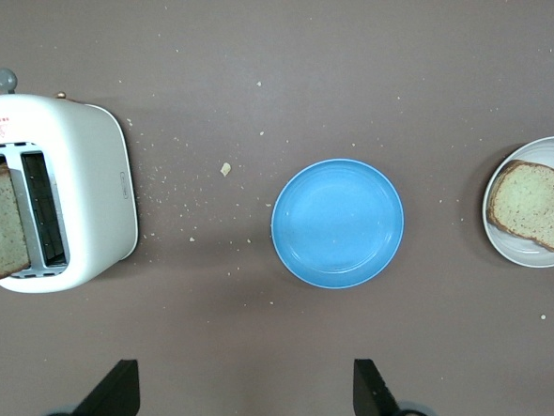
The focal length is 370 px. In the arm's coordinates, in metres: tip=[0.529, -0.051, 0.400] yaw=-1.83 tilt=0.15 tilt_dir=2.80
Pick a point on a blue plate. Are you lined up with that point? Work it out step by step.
Blue plate: at (337, 216)
Spot straight below the gripper: (266, 206)
Error right in the picture ≈ 0.108 m
Error up in the picture ≈ -0.017 m
Picture right, in the arm's axes = (cos(yaw), sin(yaw)) = (cos(-1.83), sin(-1.83)) = (-0.256, -0.967)
Picture up, in the arm's axes = (-sin(yaw), cos(yaw)) = (0.967, -0.256)
Move = error right × picture right + error up × picture up = 0.108 × (-0.256, -0.967) + (-0.017) × (0.967, -0.256) = (-0.044, -0.100) m
Target = tip + move = (0.529, -0.051) + (-0.044, -0.100) = (0.485, -0.151) m
Distance to move = √((-0.044)² + (-0.100)²) = 0.109 m
Lined up (within 0.02 m)? 0.109 ≥ 0.02, so no
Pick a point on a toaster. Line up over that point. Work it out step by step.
Toaster: at (62, 146)
Spot straight below the gripper: (266, 206)
Error right in the picture ≈ -0.213 m
Error up in the picture ≈ 0.099 m
Picture right, in the arm's axes = (cos(yaw), sin(yaw)) = (cos(-1.83), sin(-1.83)) = (-0.256, -0.967)
Picture up, in the arm's axes = (-sin(yaw), cos(yaw)) = (0.967, -0.256)
Move = error right × picture right + error up × picture up = -0.213 × (-0.256, -0.967) + 0.099 × (0.967, -0.256) = (0.150, 0.181) m
Target = tip + move = (0.529, -0.051) + (0.150, 0.181) = (0.679, 0.130) m
Distance to move = √(0.150² + 0.181²) = 0.235 m
Lined up to begin with (within 0.02 m)? 0.235 ≥ 0.02, so no
